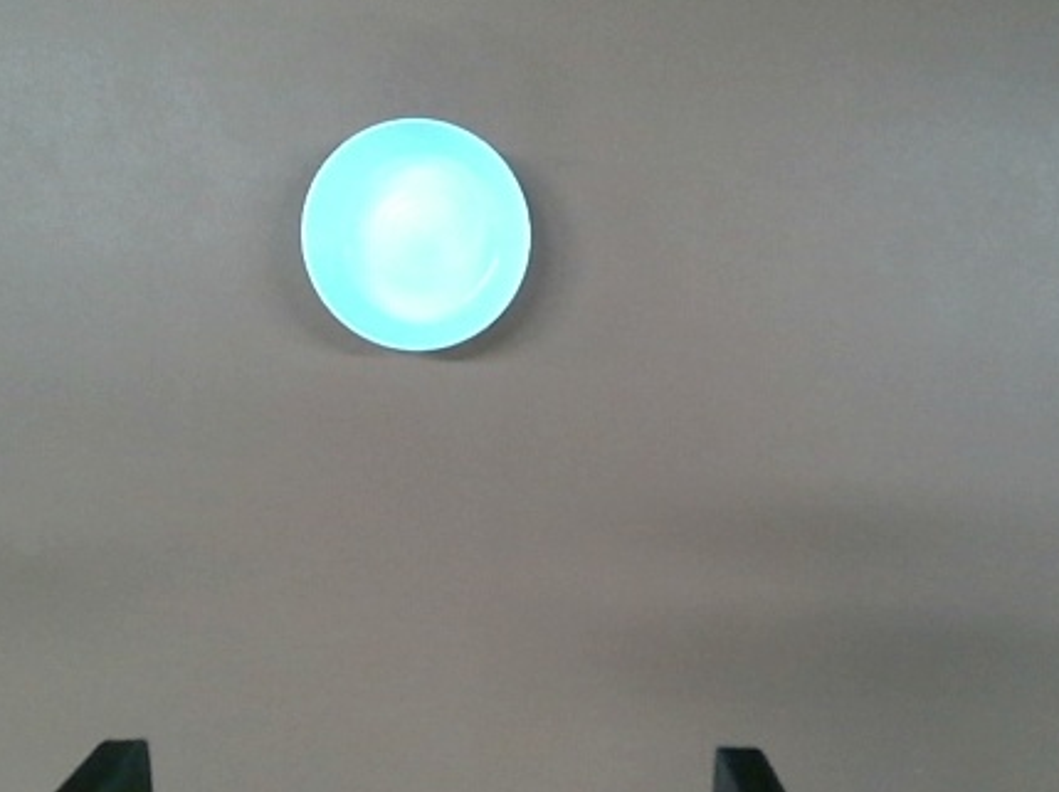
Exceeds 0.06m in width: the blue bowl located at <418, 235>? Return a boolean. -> true
